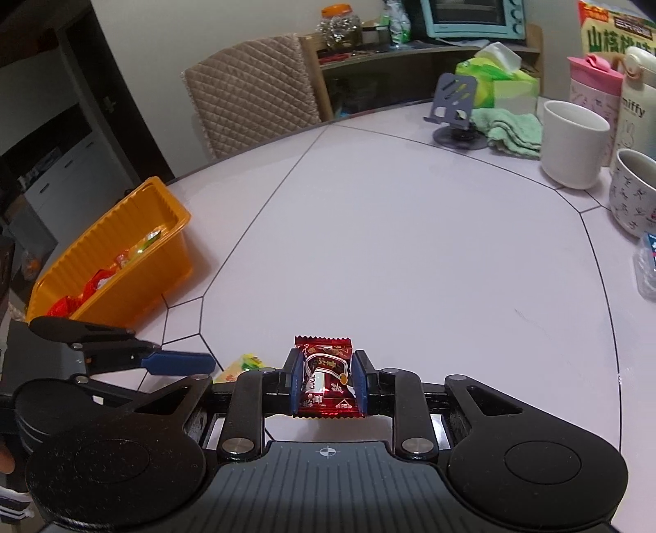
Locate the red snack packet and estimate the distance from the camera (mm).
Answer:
[326, 369], 130 mm

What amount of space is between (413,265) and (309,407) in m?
0.171

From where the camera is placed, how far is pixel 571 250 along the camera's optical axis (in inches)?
8.39

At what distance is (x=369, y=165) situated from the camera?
37.2 cm

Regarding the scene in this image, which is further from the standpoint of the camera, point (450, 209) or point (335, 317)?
point (450, 209)

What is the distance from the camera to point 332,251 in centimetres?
28.5

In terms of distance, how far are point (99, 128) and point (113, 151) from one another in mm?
301

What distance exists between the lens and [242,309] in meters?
0.265

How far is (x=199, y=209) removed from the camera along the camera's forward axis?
41.5 cm

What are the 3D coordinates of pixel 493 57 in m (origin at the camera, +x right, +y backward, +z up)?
(0.270, -0.341, 0.369)

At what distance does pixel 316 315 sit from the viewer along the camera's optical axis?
24.2 cm

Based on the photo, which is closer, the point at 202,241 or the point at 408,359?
the point at 408,359

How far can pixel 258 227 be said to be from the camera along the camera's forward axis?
0.340 meters

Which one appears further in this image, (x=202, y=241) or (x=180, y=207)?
(x=202, y=241)

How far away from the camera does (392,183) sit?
13.17 inches

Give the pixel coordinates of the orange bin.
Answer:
[123, 263]

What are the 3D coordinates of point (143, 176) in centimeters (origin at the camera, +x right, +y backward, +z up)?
(-195.1, -269.5, 114.3)

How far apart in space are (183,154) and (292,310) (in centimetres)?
135.9

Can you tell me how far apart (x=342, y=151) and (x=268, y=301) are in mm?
269
